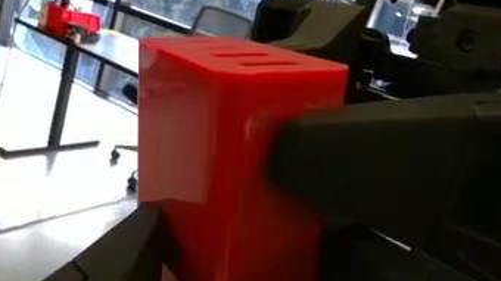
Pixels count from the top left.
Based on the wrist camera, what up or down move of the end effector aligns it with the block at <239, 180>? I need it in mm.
21 millimeters up
